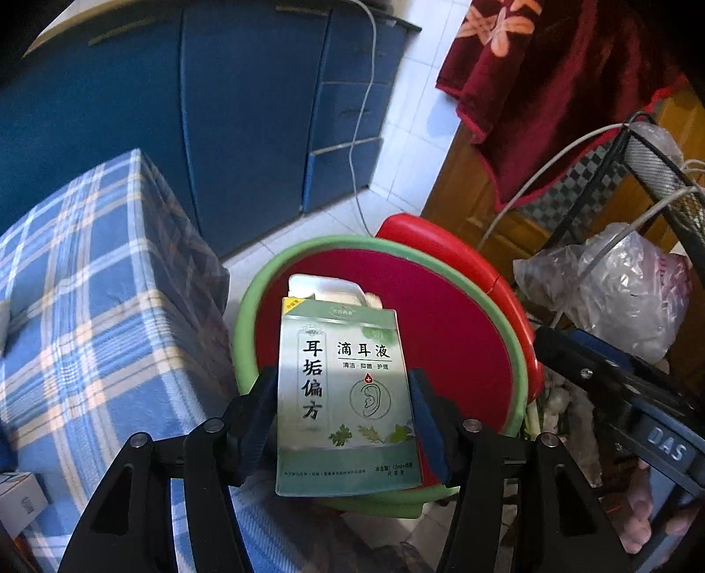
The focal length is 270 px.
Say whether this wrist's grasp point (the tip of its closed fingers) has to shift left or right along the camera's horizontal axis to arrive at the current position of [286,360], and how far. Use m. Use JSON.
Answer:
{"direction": "left", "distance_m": 0.023}

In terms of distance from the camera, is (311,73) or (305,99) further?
(305,99)

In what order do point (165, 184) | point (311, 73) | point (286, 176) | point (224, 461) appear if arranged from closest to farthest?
point (224, 461), point (165, 184), point (311, 73), point (286, 176)

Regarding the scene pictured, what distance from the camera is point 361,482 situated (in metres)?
0.08

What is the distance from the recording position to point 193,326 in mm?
168

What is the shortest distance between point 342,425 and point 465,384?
23.6cm

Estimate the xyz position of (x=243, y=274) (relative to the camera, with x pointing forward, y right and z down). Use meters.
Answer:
(0.797, -0.318, -0.084)

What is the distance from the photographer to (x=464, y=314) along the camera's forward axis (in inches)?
10.95

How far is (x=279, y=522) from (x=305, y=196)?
0.93m

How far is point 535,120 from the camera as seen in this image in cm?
45.2

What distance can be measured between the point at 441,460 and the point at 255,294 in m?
0.16

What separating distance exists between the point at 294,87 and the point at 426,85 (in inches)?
19.81

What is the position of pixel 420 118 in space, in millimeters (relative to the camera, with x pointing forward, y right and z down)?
(813, 272, -673)

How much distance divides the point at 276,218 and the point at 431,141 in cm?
63.5

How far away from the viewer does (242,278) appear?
2.593 ft

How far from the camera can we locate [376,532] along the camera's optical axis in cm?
46.3

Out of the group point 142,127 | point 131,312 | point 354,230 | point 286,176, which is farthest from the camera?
point 354,230

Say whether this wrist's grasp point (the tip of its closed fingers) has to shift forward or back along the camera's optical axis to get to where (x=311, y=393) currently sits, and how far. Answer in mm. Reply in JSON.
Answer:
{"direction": "back", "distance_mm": 33}

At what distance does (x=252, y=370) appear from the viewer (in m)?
0.15

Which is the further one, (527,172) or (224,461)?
(527,172)

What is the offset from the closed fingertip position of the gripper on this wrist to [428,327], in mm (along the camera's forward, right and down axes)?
(190, 101, -3)

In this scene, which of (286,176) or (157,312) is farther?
(286,176)

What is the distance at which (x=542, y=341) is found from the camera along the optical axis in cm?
11.3

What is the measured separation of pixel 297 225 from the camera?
3.122ft

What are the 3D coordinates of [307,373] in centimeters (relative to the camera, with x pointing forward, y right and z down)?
(10.2, -1.5, 2.8)

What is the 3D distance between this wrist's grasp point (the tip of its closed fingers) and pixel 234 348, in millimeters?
75

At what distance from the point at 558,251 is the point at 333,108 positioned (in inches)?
28.40
